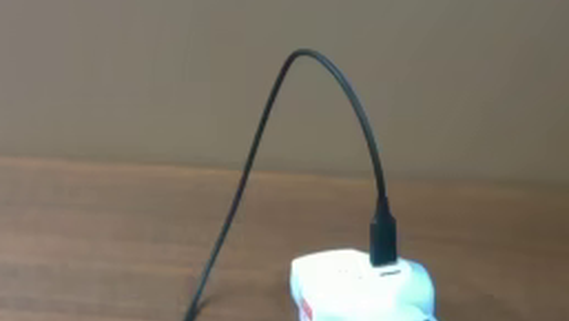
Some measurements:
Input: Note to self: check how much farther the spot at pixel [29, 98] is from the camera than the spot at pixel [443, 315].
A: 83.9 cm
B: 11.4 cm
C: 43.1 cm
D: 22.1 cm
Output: D
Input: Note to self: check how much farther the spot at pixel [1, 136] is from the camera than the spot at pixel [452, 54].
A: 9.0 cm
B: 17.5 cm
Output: A
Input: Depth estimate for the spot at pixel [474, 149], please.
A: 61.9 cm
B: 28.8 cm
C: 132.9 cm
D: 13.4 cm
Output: A
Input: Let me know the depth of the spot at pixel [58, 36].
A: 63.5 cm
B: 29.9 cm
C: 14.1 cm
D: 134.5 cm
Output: A
